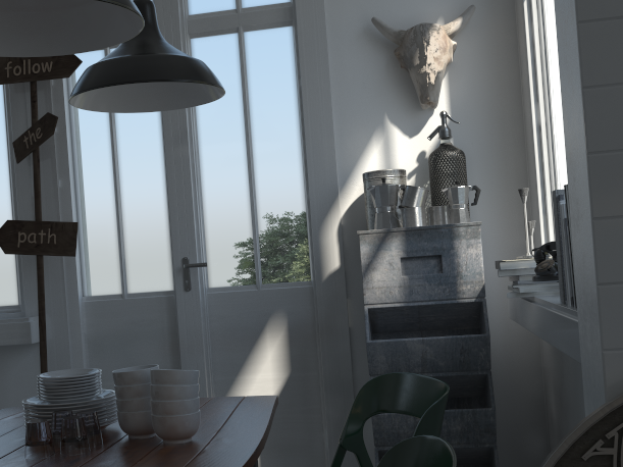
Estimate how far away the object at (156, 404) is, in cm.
267.2
